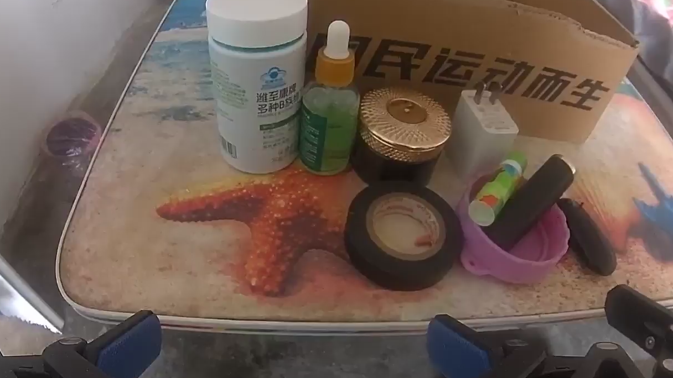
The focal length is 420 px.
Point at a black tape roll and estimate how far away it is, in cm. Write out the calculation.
Pixel: (402, 230)
Endpoints: (345, 225), (462, 247)
Apparent size = √((462 − 345)² + (247 − 225)²) = 119 px
Real size ≈ 6.4 cm
Depth = focal length × real size / apparent size = 420 × 6.4 / 119 = 22.6 cm
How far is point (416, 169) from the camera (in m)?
0.231
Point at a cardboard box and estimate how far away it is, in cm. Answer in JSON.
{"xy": [445, 11], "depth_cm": 21.0}
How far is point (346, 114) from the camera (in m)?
0.221
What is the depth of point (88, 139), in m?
0.822
